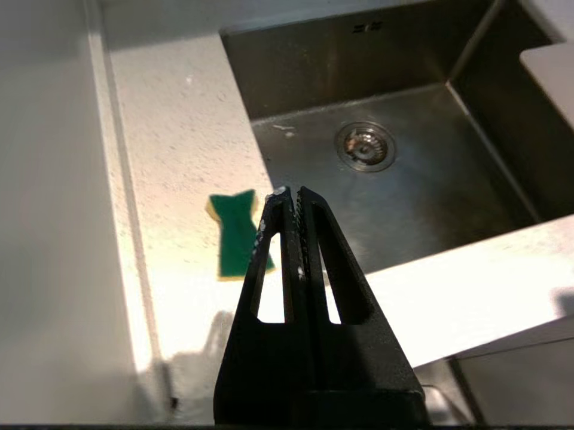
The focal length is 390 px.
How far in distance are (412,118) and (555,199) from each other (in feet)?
0.930

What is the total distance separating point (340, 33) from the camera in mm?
644

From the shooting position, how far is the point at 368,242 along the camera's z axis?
664 millimetres

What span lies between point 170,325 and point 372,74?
0.595 m

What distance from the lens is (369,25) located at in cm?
65.0

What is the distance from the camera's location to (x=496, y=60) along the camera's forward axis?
728 millimetres

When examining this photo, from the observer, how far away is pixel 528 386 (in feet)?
2.756

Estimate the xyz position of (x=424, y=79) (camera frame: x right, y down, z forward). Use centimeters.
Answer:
(27.3, -27.4, 80.5)

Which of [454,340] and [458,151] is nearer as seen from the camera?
[454,340]

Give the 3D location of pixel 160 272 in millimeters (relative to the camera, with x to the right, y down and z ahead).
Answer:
(-132, 59, 391)

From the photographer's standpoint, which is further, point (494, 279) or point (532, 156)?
point (532, 156)

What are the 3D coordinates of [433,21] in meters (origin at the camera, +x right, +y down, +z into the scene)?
(0.251, -0.335, 0.691)

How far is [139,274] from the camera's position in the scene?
1.158 feet

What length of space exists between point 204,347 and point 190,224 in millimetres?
131

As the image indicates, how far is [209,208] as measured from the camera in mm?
425

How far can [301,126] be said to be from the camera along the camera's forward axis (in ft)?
2.460

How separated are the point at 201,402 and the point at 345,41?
1.923 ft

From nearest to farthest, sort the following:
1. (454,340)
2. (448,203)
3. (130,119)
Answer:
(454,340)
(130,119)
(448,203)

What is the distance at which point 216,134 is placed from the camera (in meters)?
0.471

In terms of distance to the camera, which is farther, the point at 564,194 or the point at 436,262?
the point at 564,194

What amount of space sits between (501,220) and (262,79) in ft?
1.597

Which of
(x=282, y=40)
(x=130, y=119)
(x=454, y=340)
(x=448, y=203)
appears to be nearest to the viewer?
(x=454, y=340)

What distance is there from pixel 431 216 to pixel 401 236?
0.072 m
